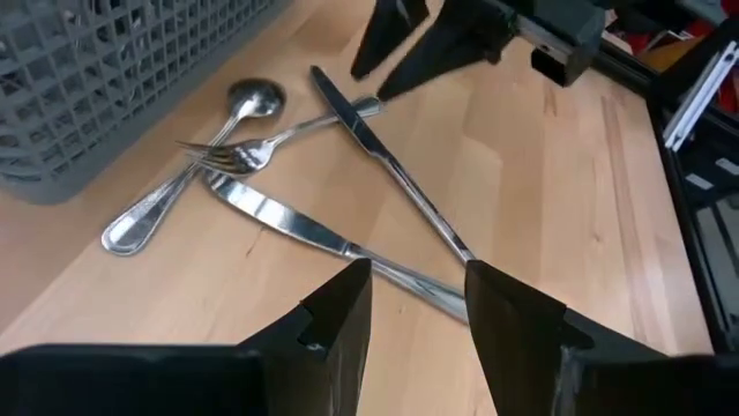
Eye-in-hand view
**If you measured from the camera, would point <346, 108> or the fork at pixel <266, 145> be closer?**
I'd say the fork at pixel <266, 145>.

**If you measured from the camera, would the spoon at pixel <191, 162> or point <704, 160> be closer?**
I'd say the spoon at pixel <191, 162>.

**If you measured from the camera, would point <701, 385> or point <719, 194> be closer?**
I'd say point <701, 385>.

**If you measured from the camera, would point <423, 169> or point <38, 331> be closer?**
I'd say point <38, 331>.

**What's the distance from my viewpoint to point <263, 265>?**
I'd say 227 mm.

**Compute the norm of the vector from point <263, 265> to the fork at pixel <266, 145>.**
I'd say 92 mm.

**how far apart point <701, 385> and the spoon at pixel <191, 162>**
264 mm

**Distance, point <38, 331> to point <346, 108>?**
Looks like 243 mm.

